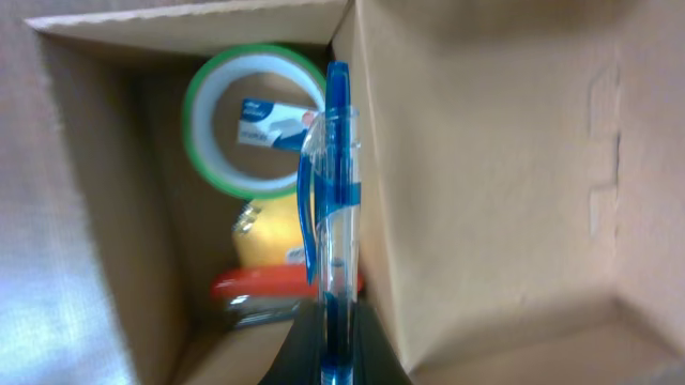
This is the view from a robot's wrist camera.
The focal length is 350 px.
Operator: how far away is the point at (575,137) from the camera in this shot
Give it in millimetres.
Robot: The camera sees the point at (575,137) at a depth of 180 millimetres.
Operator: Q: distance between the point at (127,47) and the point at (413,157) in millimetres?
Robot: The point at (413,157) lies at a distance from the point at (127,47) of about 152 millimetres.
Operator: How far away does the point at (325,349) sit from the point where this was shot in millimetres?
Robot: The point at (325,349) is at a depth of 80 millimetres.
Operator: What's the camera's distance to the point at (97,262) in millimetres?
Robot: The camera is separated from the point at (97,262) by 153 millimetres.
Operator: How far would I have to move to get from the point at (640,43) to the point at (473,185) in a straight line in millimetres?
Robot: The direct distance between the point at (640,43) and the point at (473,185) works out to 103 millimetres.
